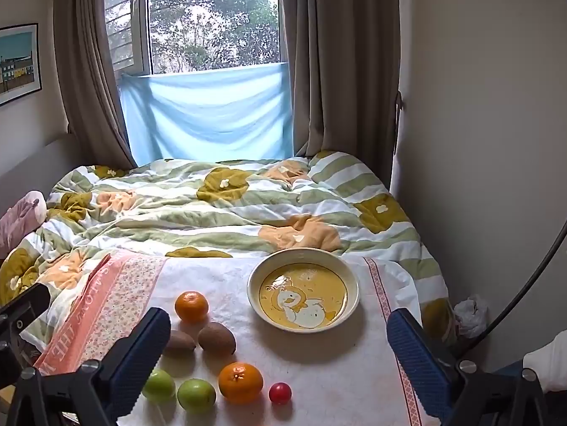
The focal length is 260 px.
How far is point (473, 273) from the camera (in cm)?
73.3
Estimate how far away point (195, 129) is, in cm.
150.8
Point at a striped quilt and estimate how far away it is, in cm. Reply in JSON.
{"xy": [175, 207], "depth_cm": 104.1}
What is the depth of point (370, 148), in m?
1.387
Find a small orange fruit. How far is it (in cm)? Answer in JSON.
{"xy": [240, 381], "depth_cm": 29.0}
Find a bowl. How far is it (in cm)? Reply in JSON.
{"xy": [289, 256], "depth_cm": 51.5}
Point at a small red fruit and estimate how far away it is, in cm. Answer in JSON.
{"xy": [280, 391], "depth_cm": 29.9}
